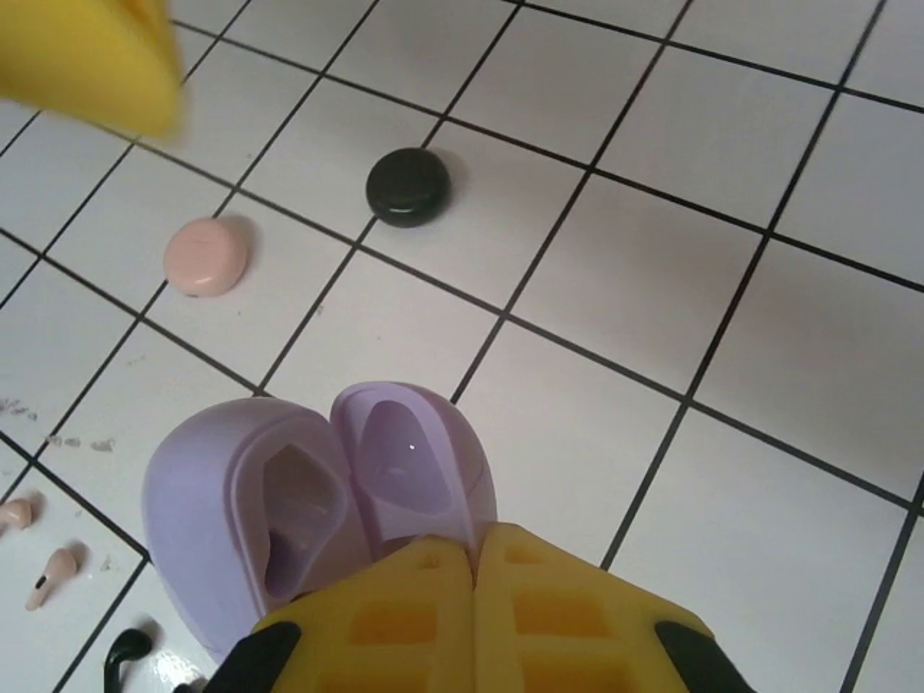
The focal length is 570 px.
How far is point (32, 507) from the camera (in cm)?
31.5
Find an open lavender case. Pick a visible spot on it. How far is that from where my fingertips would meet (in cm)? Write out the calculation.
Where the fingertips would meet: at (474, 562), depth ≈ 9.3 cm
Open lavender case: at (290, 506), depth ≈ 7.9 cm
Ahead = object depth − fingertip depth = 7.9 − 9.3 = -1.4 cm
Right of the fingertips ≈ -2.6 cm
Down from the fingertips ≈ -1.3 cm
Distance = √(ahead² + right² + down²) = √((-1.4)² + (-2.6)² + (-1.3)²) = 3.2 cm
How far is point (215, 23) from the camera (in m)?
0.42
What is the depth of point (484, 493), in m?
0.09
